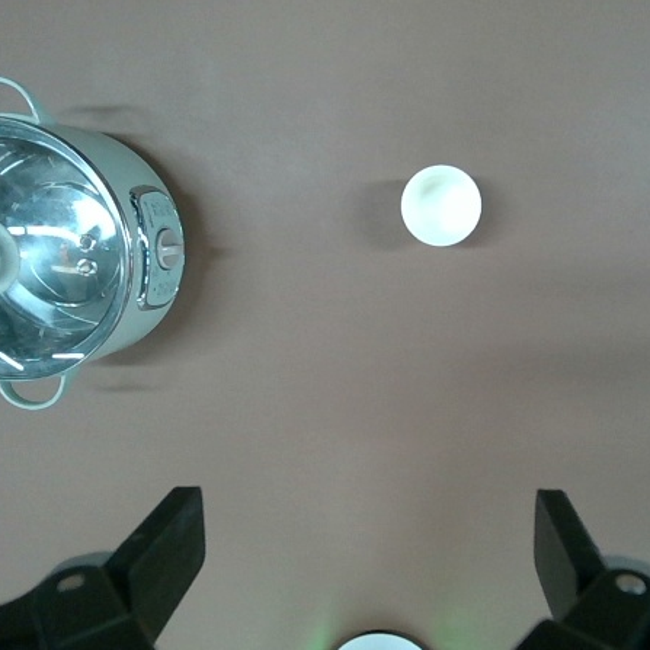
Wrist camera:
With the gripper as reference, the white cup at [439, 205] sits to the right.
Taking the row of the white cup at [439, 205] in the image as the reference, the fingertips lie below it.
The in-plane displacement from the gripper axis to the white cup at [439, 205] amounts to 4.5 cm to the right and 12.8 cm up.
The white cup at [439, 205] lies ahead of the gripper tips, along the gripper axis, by 41.6 cm.
